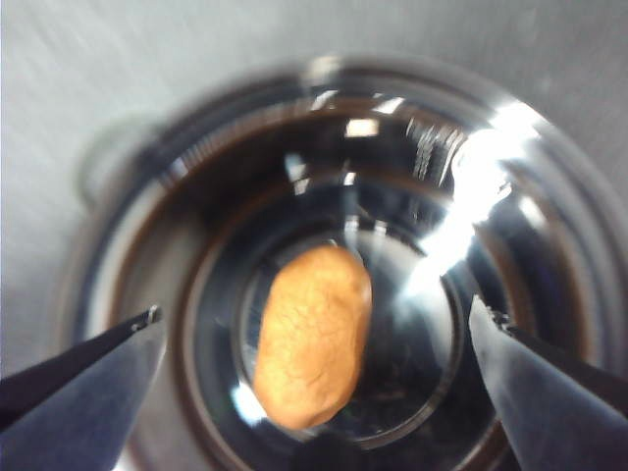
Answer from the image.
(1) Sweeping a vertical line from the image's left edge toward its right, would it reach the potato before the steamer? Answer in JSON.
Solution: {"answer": "yes"}
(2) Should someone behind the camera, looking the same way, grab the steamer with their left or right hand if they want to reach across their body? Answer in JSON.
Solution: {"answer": "left"}
